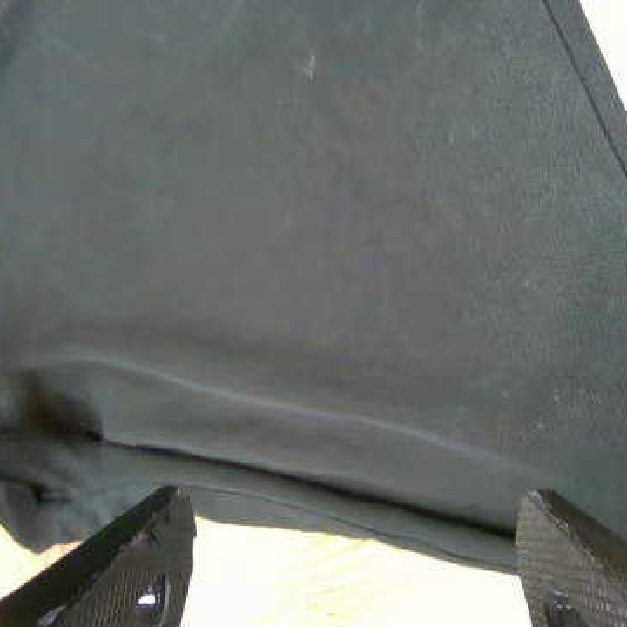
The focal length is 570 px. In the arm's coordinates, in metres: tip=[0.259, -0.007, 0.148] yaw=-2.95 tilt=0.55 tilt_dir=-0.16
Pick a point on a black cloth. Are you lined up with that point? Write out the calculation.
Black cloth: at (302, 289)
Where the gripper would land: (550, 317)
Error right in the picture: about -0.124 m
Error up in the picture: about -0.002 m
Picture right, in the arm's axes = (cos(yaw), sin(yaw)) = (cos(-2.95), sin(-2.95)) = (-0.982, -0.190)
Picture up, in the arm's axes = (-sin(yaw), cos(yaw)) = (0.190, -0.982)
Move = error right * picture right + error up * picture up = -0.124 * (-0.982, -0.190) + (-0.002) * (0.190, -0.982) = (0.121, 0.026) m
New position = tip + move = (0.259, -0.007) + (0.121, 0.026) = (0.380, 0.019) m
Length of the move = sqrt(0.121^2 + 0.026^2) = 0.124 m
Lined up (within 0.02 m)? 0.124 >= 0.02, so no
